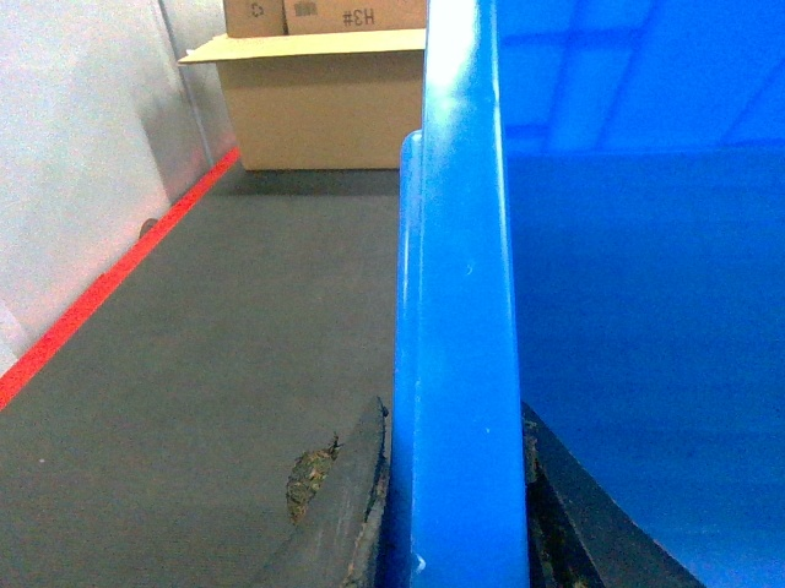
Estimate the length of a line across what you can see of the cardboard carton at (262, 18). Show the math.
True size ≈ 10.1 cm
Opposite edges: (226, 18), (283, 18)
Apparent size = 283 - 226 = 57 px
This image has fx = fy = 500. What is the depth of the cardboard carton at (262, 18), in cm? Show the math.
Depth = focal length · true size / apparent size = 500 · 10.1 / 57 = 88.6 cm
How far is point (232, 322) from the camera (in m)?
0.626
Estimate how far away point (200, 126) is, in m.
1.086
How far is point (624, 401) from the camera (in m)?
0.232
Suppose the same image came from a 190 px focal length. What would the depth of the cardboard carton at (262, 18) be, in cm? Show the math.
Depth = focal length · true size / apparent size = 190 · 10.1 / 57 = 33.7 cm
